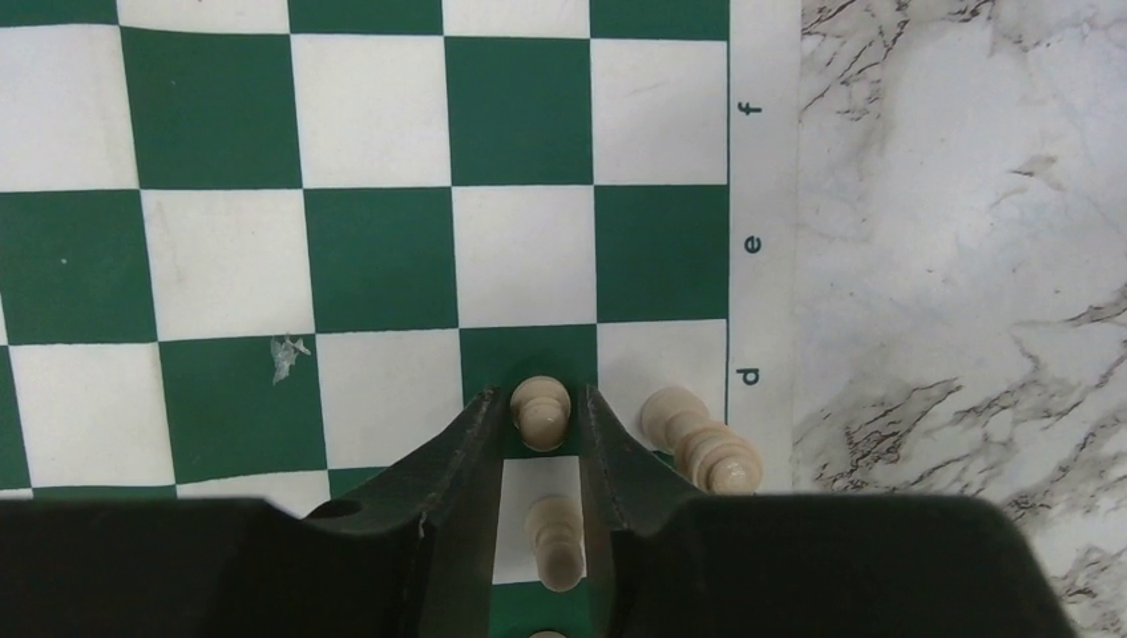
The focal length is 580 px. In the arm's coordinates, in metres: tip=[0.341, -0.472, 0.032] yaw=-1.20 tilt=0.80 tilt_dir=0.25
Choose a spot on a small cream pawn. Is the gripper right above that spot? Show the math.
Small cream pawn: pixel (541, 402)
Going straight down, the gripper lands at: (540, 398)
Error right in the picture ~ -0.001 m
Error up in the picture ~ 0.000 m
Picture right, in the arm's axes = (cos(yaw), sin(yaw)) = (cos(-1.20), sin(-1.20)) = (0.362, -0.932)
Picture up, in the arm's axes = (-sin(yaw), cos(yaw)) = (0.932, 0.362)
Move = error right * picture right + error up * picture up = -0.001 * (0.362, -0.932) + 0.000 * (0.932, 0.362) = (0.000, 0.001) m
Goal = tip + move = (0.341, -0.472) + (0.000, 0.001) = (0.341, -0.471) m
Length of the move = sqrt(0.000**2 + 0.001**2) = 0.001 m
Lined up (within 0.02 m)? 0.001 < 0.02, so yes
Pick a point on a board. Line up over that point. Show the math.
Board: pixel (366, 206)
Going straight down, the gripper lands at: (540, 398)
Error right in the picture ~ -0.044 m
Error up in the picture ~ 0.049 m
Picture right, in the arm's axes = (cos(yaw), sin(yaw)) = (cos(-1.20), sin(-1.20)) = (0.362, -0.932)
Picture up, in the arm's axes = (-sin(yaw), cos(yaw)) = (0.932, 0.362)
Move = error right * picture right + error up * picture up = -0.044 * (0.362, -0.932) + 0.049 * (0.932, 0.362) = (0.030, 0.059) m
Goal = tip + move = (0.341, -0.472) + (0.030, 0.059) = (0.371, -0.413) m
Length of the move = sqrt(0.030**2 + 0.059**2) = 0.066 m
Already lined up (within 0.02 m)? 0.066 >= 0.02, so no
